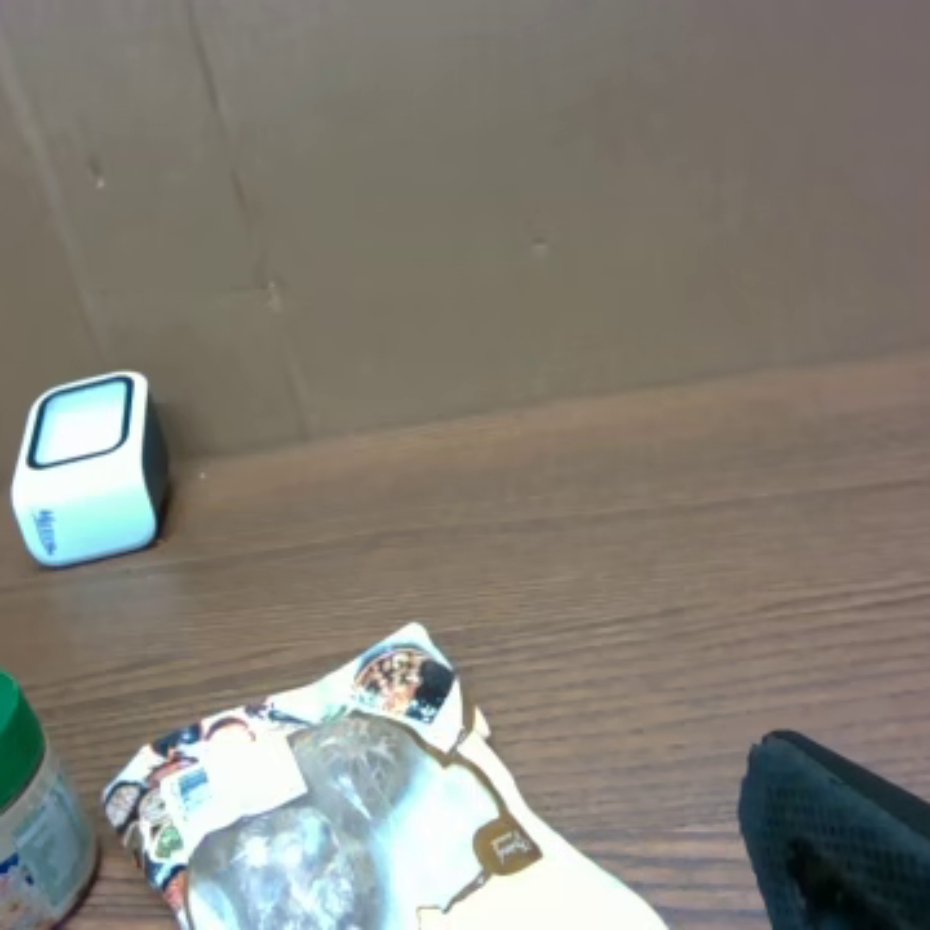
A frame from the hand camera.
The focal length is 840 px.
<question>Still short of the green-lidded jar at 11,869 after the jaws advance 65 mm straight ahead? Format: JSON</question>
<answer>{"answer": true}</answer>
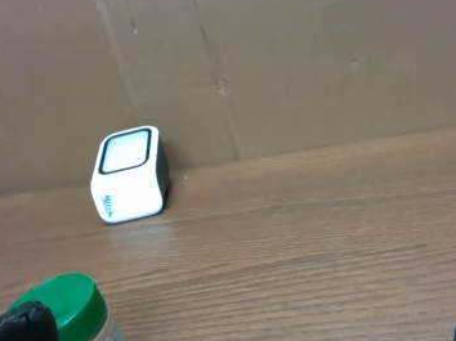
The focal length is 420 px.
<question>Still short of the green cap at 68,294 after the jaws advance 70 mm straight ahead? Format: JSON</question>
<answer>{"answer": true}</answer>
